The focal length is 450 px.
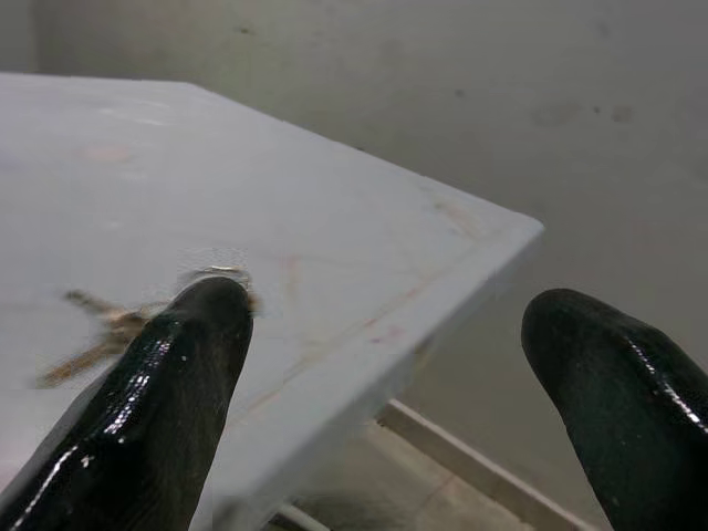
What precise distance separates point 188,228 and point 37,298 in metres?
0.14

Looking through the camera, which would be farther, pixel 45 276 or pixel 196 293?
pixel 45 276

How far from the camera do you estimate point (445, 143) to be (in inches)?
35.11

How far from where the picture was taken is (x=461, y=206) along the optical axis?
2.040ft

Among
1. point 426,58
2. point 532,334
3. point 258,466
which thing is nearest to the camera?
point 532,334

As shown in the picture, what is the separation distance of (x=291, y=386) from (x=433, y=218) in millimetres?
344

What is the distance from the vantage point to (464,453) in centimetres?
106.5

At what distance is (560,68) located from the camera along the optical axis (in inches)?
31.50

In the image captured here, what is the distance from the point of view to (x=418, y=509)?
98.6 cm

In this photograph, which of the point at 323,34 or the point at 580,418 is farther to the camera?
the point at 323,34

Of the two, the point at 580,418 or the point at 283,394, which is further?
the point at 283,394

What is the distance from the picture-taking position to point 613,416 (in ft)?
0.24

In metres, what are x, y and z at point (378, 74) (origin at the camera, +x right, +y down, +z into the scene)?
(0.037, -0.392, 0.913)

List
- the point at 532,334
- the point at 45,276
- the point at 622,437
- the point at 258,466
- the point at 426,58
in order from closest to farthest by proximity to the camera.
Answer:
the point at 622,437, the point at 532,334, the point at 258,466, the point at 45,276, the point at 426,58

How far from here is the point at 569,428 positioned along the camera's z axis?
0.287ft

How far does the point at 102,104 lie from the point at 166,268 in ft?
2.12

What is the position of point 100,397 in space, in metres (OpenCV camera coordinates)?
(-0.036, 0.018, 0.060)

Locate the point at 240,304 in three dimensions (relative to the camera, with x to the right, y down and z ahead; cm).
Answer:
(-2.6, 0.8, 9.6)

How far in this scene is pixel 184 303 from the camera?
0.08 metres

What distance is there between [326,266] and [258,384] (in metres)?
0.16

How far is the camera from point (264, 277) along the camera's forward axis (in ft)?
1.18

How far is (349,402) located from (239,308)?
0.589ft
